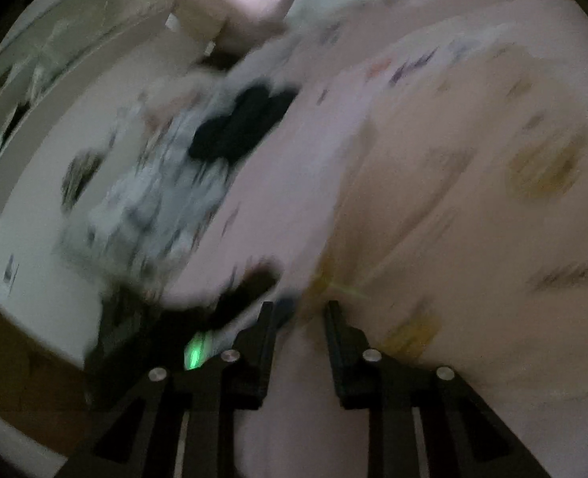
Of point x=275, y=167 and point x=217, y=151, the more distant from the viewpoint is point x=217, y=151.
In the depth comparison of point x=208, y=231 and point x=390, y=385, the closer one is point x=390, y=385.
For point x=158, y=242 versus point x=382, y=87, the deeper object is point x=158, y=242.
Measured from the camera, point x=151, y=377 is 6.0 cm away.
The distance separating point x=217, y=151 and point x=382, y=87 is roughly 45.0 cm.
